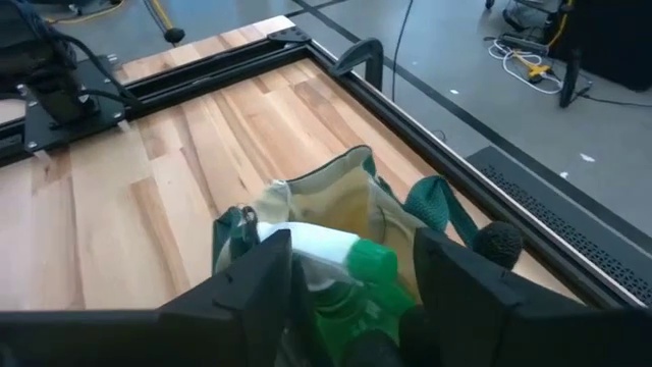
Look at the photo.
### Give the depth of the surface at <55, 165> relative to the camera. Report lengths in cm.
43.7 cm

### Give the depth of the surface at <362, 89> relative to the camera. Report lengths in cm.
48.5 cm

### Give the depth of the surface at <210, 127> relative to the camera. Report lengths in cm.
46.8 cm

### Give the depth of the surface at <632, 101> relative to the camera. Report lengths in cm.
172.8 cm

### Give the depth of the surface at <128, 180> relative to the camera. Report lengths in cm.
41.1 cm

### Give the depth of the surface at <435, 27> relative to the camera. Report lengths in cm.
244.1 cm

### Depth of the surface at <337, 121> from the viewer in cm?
46.0 cm

